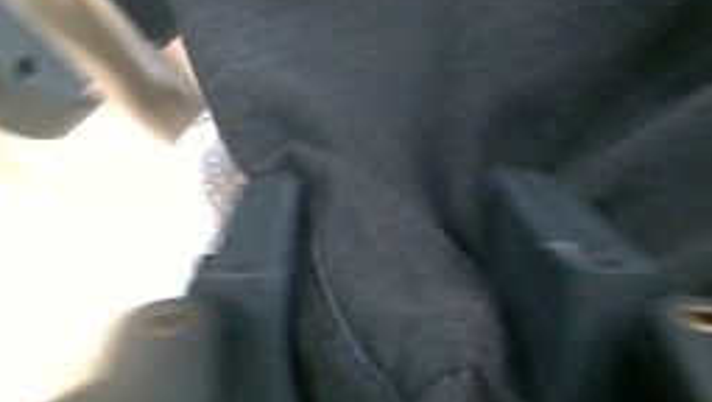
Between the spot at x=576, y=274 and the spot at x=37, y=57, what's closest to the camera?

the spot at x=576, y=274

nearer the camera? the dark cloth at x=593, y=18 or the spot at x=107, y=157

the dark cloth at x=593, y=18

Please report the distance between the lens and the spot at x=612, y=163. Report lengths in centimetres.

8.9 centimeters

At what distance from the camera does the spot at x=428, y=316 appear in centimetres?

8.8 centimeters

